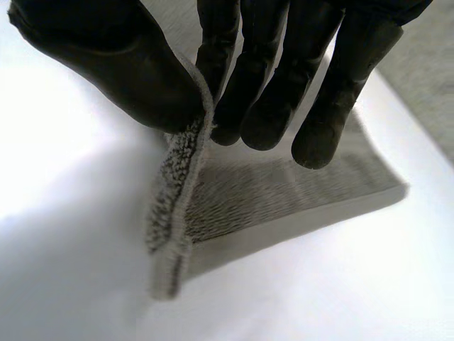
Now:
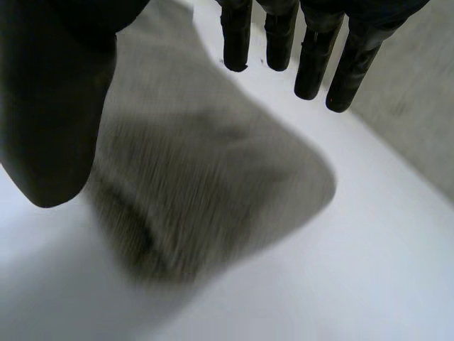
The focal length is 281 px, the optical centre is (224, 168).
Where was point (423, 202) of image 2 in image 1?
[444, 193]
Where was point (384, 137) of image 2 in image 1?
[421, 117]
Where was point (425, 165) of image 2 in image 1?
out of view
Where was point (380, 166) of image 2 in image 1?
[405, 147]
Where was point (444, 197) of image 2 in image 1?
out of view
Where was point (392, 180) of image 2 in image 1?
[415, 164]
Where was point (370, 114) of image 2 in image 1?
[410, 89]
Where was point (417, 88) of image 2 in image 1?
out of view
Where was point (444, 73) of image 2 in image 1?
out of view
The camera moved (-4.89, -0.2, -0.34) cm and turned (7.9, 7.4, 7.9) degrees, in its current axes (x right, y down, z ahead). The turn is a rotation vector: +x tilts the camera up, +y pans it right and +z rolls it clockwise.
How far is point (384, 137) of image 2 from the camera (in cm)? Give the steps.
In image 1: (421, 117)
Lens distortion: small
Without the rotation = (421, 117) rotated by (-7.9, -7.4, -7.9) degrees = (363, 137)
Shift in x = 363 − 384 = -21 px
Pixels from centre = 363 − 224 = 139 px
Depth = (focal length × move right − pixels from centre × move ahead) / shift = (281 × (-4.89) − 139 × (-0.34)) / (-21) = (-1374.09 − (-47.26)) / (-21) = -1326.83 / (-21) = 63.2 cm
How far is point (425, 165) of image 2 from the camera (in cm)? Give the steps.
In image 1: out of view, so can't triangulate
Depth by eye ≈ 58.6 cm
